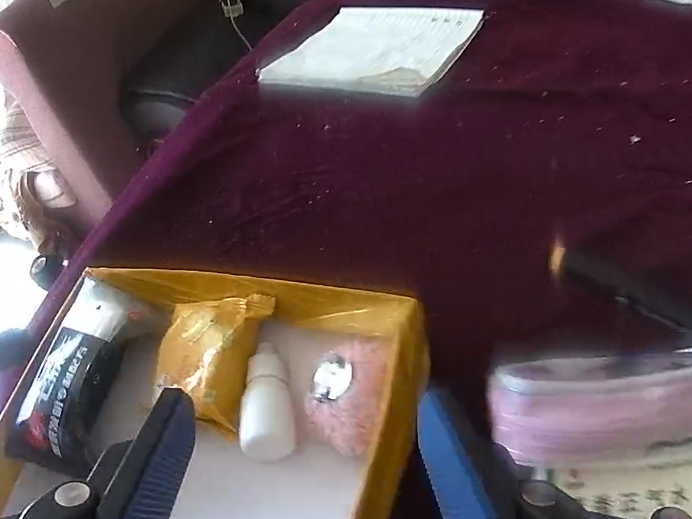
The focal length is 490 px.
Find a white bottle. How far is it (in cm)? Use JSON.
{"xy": [269, 438], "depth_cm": 21.6}
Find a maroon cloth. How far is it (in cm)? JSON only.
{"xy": [594, 121], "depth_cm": 30.6}
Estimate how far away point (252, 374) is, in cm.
24.3
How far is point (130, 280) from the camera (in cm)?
29.2
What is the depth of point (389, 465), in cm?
19.0
